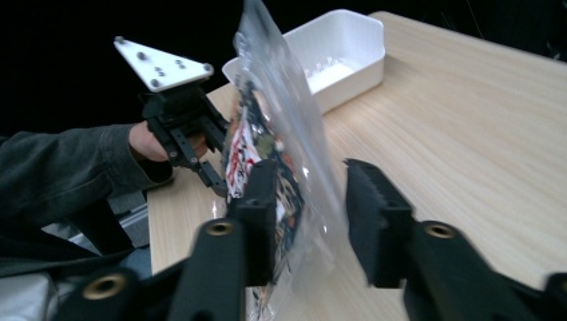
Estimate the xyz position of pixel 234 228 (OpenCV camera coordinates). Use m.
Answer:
(-0.011, 0.016, 0.069)

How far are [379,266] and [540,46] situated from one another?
153.4 centimetres

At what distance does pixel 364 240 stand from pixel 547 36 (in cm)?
151.3

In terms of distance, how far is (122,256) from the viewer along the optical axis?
476 mm

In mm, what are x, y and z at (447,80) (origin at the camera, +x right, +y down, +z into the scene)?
(239, -115, 421)

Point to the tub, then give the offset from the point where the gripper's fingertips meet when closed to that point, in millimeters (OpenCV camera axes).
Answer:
(334,46), offset (89, -222, 435)

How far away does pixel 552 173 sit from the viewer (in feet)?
0.922

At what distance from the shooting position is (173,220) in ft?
1.322

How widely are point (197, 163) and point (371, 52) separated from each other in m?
0.355

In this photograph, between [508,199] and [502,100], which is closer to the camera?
[508,199]

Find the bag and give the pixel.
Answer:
(273, 134)

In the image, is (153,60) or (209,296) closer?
(209,296)

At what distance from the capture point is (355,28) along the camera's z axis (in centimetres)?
50.6

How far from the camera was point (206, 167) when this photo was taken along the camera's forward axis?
0.302 metres

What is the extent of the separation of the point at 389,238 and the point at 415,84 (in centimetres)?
42.4

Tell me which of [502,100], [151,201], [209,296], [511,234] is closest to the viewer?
[209,296]

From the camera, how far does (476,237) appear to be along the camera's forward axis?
0.264 m

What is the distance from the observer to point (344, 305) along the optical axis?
26.0cm

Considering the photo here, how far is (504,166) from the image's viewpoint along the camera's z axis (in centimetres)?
30.1
